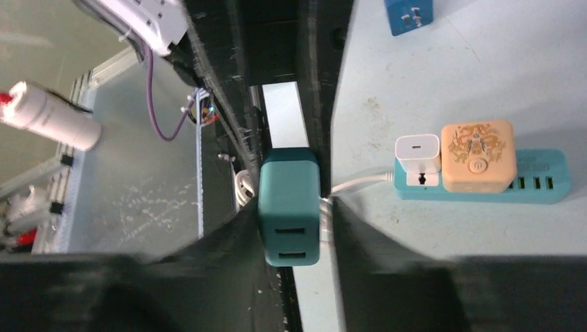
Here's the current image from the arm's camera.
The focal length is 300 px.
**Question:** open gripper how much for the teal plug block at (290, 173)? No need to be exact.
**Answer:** 1 inch.

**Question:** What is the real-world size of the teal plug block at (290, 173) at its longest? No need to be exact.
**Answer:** 2 inches.

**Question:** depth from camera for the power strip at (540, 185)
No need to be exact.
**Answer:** 11 inches.

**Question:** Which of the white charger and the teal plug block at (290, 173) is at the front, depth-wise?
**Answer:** The teal plug block.

